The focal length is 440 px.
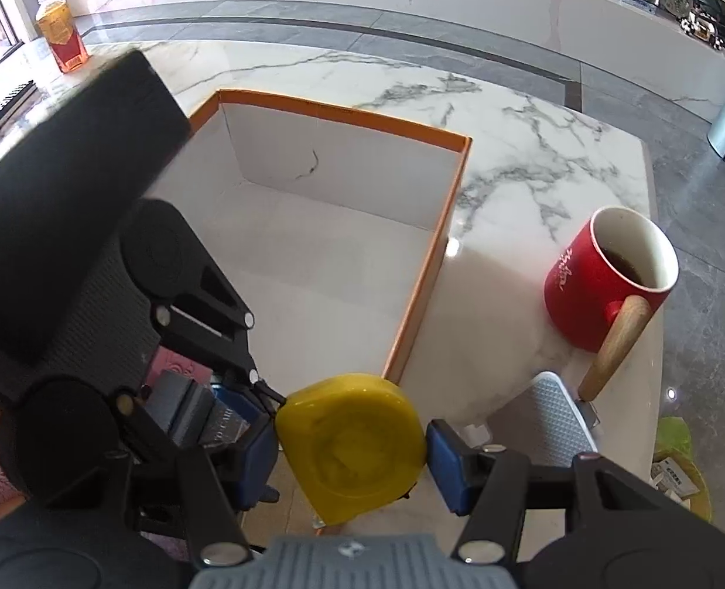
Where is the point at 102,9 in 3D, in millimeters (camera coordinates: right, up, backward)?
(-1497, 1707, -1819)

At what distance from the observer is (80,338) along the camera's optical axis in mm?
129

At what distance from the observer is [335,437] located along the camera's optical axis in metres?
0.127

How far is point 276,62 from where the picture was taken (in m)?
0.559

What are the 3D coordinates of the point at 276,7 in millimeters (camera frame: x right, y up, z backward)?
(-356, 1229, -1556)

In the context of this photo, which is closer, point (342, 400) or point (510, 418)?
point (342, 400)

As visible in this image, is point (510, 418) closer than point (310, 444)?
No

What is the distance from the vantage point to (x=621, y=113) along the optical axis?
1.103 metres

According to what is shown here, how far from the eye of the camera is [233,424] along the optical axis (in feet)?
0.820

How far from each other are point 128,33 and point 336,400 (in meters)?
2.396

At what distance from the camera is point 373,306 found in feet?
1.135

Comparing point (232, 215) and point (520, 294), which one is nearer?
point (520, 294)

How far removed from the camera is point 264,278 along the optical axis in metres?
0.366

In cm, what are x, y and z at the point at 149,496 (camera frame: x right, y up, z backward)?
(-4.6, -4.3, -8.0)

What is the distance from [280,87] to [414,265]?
1.080 feet

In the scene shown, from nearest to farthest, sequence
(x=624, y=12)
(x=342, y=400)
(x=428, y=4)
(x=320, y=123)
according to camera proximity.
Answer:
(x=342, y=400) → (x=320, y=123) → (x=624, y=12) → (x=428, y=4)

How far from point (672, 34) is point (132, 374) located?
1.795 meters

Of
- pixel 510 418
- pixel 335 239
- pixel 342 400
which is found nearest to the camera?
pixel 342 400

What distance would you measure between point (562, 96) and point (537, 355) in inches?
45.15

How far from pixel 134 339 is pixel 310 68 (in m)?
0.508

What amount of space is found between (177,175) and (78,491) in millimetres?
302

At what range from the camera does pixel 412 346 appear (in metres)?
0.314

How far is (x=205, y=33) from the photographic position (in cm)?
150.7
